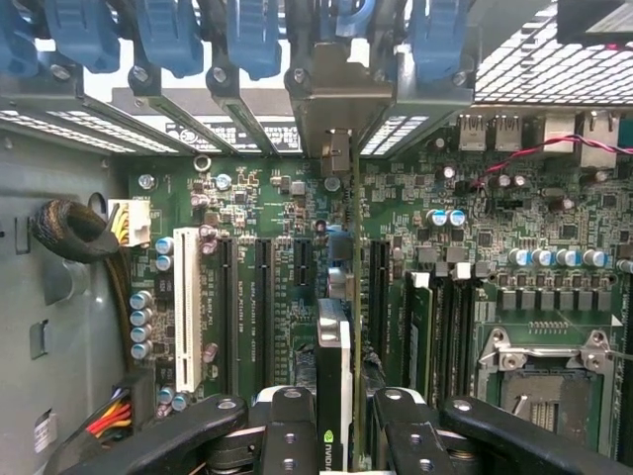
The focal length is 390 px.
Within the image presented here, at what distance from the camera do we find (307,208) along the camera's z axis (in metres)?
0.210

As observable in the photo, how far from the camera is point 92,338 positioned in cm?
19.0

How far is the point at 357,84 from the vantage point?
3.93 inches

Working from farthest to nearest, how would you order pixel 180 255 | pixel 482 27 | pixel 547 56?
pixel 180 255, pixel 547 56, pixel 482 27

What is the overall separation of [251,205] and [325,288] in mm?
60

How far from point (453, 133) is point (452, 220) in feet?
0.145

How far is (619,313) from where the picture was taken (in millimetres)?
213

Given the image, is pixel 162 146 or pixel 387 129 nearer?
pixel 387 129

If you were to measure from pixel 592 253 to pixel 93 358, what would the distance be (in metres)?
0.263

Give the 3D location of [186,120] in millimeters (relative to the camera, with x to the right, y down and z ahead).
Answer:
(-43, -41, 130)

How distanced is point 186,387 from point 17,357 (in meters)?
0.081

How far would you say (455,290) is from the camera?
0.207 m

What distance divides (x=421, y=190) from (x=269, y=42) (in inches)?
5.49

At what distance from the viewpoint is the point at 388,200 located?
209 mm

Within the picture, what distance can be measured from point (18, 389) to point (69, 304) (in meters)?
0.040

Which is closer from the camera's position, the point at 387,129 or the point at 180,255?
the point at 387,129

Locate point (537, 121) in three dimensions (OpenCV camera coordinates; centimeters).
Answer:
(10.6, -5.8, 18.5)

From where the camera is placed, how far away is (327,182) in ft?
0.677

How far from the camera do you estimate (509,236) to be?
21.0 centimetres

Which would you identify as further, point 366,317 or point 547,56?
point 366,317

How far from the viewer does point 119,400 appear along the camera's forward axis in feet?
0.623

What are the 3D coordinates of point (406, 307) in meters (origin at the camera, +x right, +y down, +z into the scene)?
(0.049, 0.036, 0.212)

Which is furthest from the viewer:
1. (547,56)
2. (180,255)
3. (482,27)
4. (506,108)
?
(180,255)
